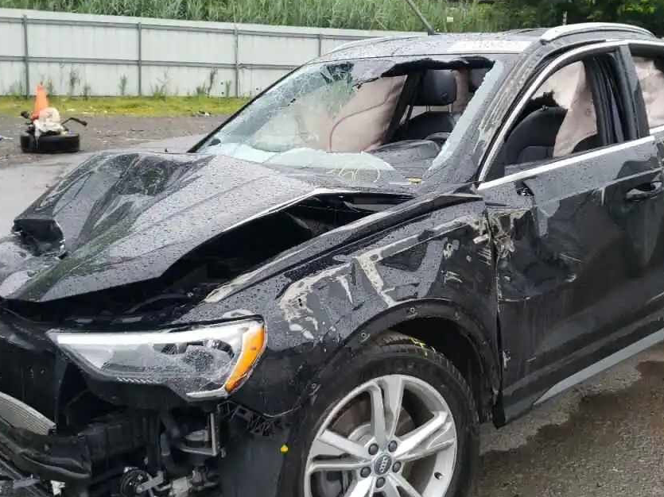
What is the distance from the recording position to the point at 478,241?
2712mm

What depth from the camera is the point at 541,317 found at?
116 inches

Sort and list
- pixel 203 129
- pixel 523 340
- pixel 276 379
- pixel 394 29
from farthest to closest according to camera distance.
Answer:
pixel 394 29
pixel 203 129
pixel 523 340
pixel 276 379

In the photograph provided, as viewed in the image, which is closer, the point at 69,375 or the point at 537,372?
the point at 69,375

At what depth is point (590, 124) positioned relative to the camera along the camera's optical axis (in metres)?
3.51

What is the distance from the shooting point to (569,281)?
3.05 meters

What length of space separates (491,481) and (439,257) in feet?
3.72

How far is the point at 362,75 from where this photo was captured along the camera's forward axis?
375 centimetres

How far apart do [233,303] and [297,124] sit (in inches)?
64.4

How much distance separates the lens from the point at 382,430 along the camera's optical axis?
250 centimetres

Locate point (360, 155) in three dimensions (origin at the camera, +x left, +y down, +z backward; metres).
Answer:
(-0.12, -0.40, -3.35)

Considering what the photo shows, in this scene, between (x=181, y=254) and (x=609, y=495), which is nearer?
(x=181, y=254)

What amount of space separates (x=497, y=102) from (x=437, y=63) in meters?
0.54

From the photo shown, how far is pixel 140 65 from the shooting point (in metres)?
20.8

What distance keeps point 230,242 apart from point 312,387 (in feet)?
2.08

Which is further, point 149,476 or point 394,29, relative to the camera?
point 394,29

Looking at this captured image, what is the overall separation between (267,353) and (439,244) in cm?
75

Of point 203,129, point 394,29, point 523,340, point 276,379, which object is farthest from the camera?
point 394,29

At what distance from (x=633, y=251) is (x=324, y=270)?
1.65m

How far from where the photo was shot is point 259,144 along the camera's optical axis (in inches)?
145

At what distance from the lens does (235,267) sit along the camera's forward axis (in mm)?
2618

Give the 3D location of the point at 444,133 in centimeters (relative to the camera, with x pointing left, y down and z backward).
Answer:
(-47, -48, -330)

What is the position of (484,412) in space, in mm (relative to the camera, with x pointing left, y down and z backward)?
(-559, 601, -2842)
